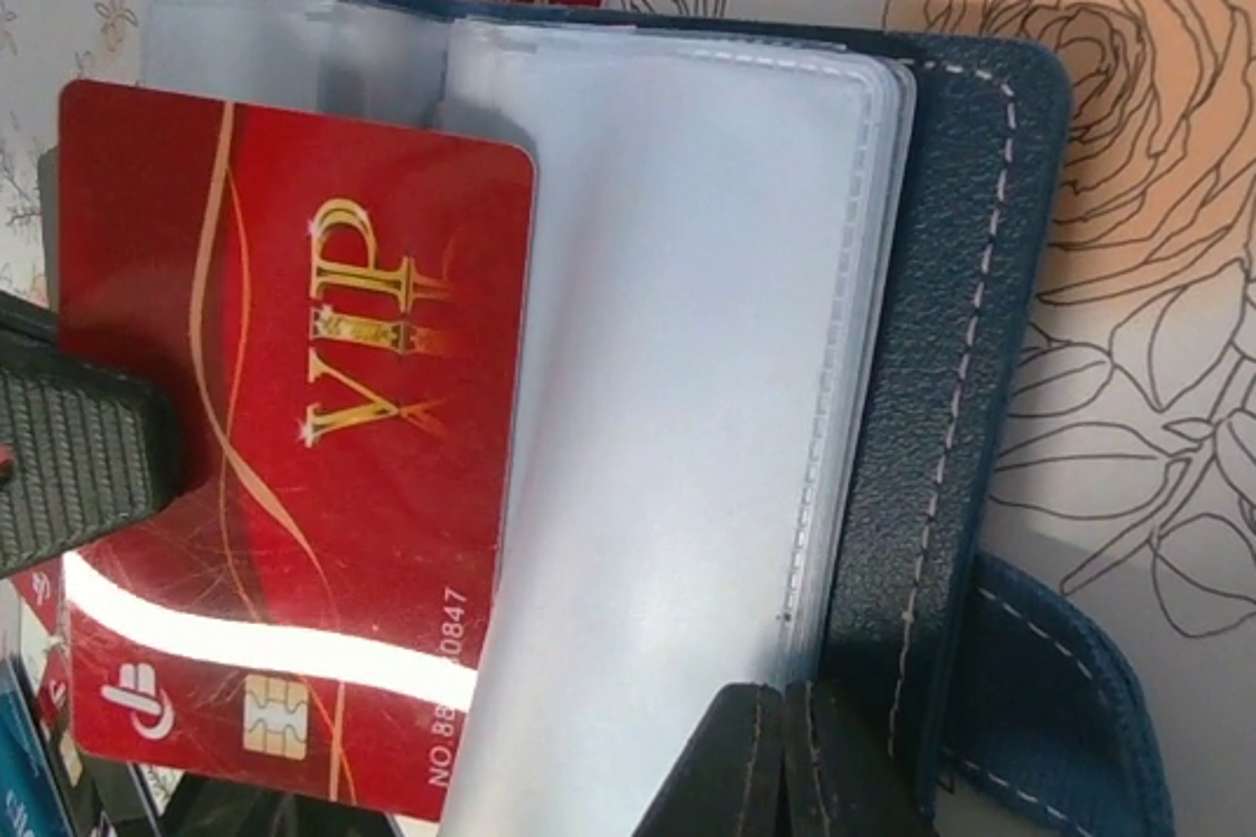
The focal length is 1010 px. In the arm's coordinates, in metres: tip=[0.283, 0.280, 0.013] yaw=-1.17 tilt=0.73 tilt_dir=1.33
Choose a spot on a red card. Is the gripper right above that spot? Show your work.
Red card: at (294, 247)
Where the gripper would land: (831, 719)
Offset right in the picture ~ -0.056 m
Offset up in the picture ~ 0.049 m
Picture right, in the arm's axes = (cos(yaw), sin(yaw)) = (cos(-1.17), sin(-1.17)) = (0.390, -0.921)
Picture up, in the arm's axes = (-sin(yaw), cos(yaw)) = (0.921, 0.390)
Move = offset right * picture right + offset up * picture up = -0.056 * (0.390, -0.921) + 0.049 * (0.921, 0.390) = (0.023, 0.071) m
New position = tip + move = (0.283, 0.280) + (0.023, 0.071) = (0.306, 0.351) m
Distance to move = sqrt(0.023**2 + 0.071**2) = 0.075 m
Lined up (within 0.02 m)? 0.075 >= 0.02, so no
